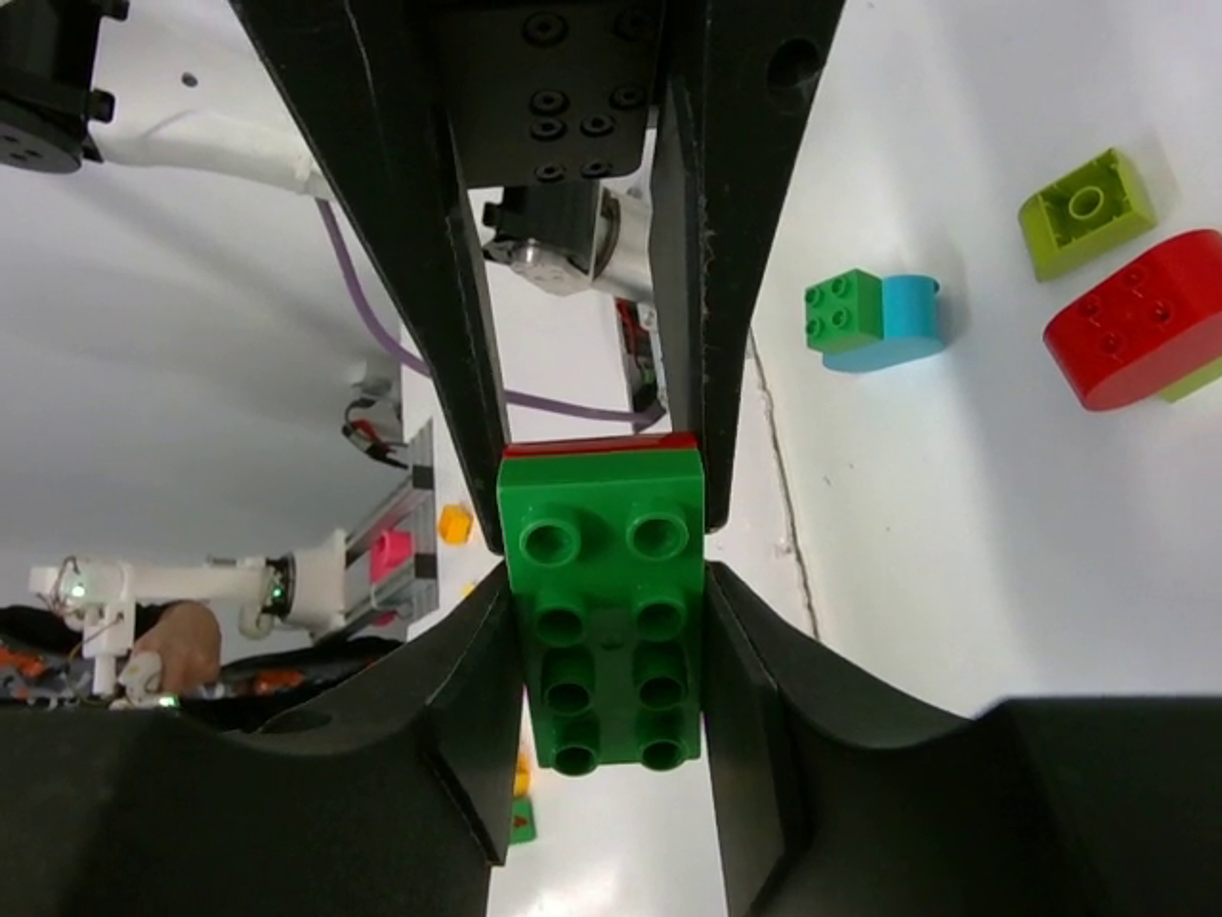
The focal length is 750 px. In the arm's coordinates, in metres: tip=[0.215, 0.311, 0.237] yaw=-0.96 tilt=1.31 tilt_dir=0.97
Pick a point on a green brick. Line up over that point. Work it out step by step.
Green brick: at (608, 639)
Spot straight below the gripper: (1125, 619)
Error right in the image ≈ 0.014 m (measured parallel to the ground, though from here the point appears left of the landing spot)
Error up in the image ≈ -0.013 m
Image right, in the arm's axes = (cos(yaw), sin(yaw)) = (cos(-0.96), sin(-0.96)) = (0.574, -0.819)
Image up, in the arm's axes = (-sin(yaw), cos(yaw)) = (0.819, 0.574)
Move = error right × image right + error up × image up = 0.014 × (0.574, -0.819) + (-0.013) × (0.819, 0.574) = (-0.003, -0.019) m
Target = tip + move = (0.215, 0.311) + (-0.003, -0.019) = (0.212, 0.292) m
Distance to move = √((-0.003)² + (-0.019)²) = 0.019 m
Lined up to begin with (within 0.02 m)? 0.019 < 0.02, so yes
